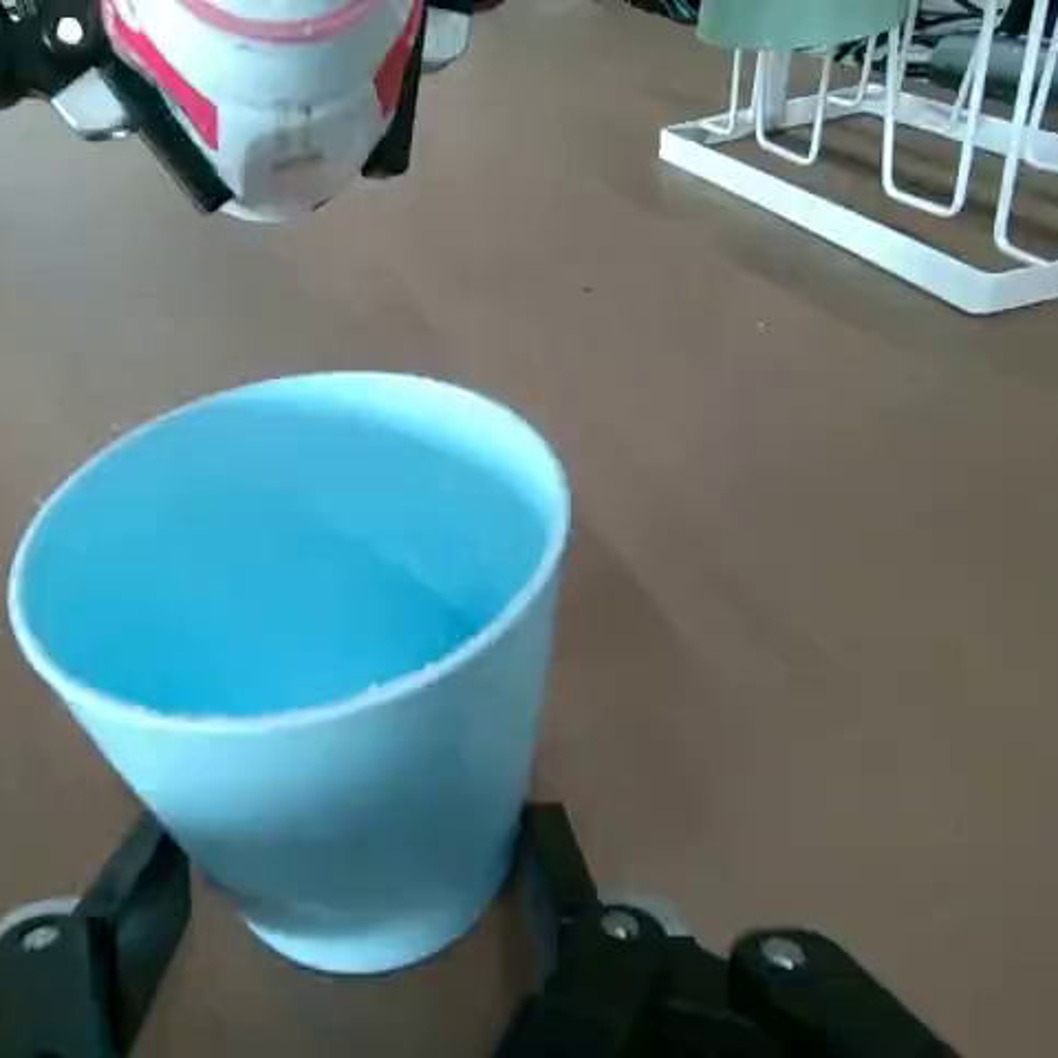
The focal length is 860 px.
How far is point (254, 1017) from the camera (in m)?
0.15
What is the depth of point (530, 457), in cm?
12.6
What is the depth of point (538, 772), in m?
0.18
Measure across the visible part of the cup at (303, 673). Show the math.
Physical size ≈ 7.3 cm
Edge pixels: (148, 807), (557, 457)
Size in pixels = √((557 − 148)² + (807 − 457)²) = 538 px
